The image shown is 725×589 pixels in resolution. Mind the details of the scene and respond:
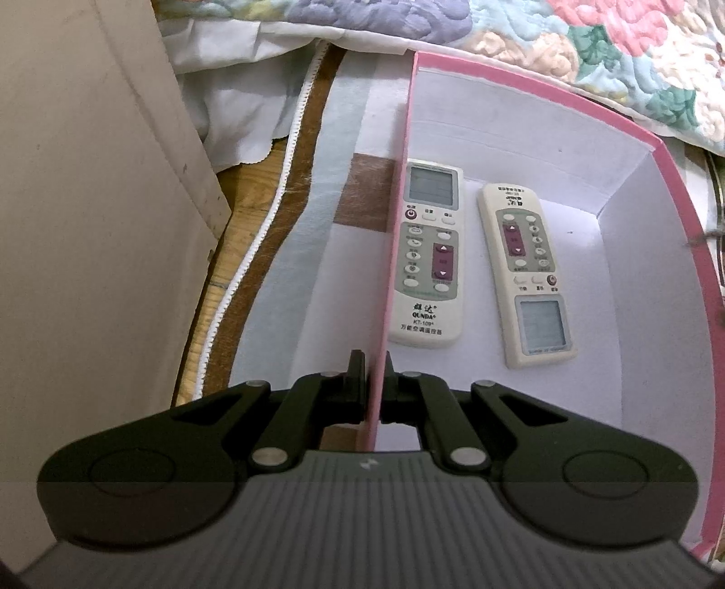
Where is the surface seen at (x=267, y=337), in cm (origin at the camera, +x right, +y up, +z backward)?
(-5.9, -3.3, -20.9)

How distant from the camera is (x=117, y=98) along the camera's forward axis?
0.104 meters

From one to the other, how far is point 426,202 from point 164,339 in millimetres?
193

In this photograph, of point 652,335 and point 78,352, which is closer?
point 78,352

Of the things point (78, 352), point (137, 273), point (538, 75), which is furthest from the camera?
point (538, 75)

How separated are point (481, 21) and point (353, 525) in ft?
0.860

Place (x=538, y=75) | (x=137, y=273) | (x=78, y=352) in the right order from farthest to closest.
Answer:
(x=538, y=75) > (x=137, y=273) > (x=78, y=352)

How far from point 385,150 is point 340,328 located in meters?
0.146

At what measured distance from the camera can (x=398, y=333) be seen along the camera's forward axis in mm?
201

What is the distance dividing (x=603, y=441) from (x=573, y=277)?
20.4 cm

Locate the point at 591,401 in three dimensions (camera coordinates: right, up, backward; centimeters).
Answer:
(16.2, -8.2, -19.3)

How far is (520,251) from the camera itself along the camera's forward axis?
22.6 cm

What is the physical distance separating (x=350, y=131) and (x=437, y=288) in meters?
0.143

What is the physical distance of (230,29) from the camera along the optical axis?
5.62 inches

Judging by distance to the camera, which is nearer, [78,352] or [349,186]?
[78,352]

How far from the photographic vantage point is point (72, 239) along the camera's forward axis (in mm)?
100

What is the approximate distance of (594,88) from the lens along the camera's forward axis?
19.1cm

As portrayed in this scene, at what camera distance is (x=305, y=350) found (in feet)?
0.678

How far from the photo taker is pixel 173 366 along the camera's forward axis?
7.57 inches

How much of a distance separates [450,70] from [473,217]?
0.357 feet

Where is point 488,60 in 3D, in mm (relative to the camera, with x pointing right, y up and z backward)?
(89, 157, -191)

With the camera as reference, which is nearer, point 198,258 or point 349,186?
point 198,258

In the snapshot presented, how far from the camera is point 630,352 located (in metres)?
0.194
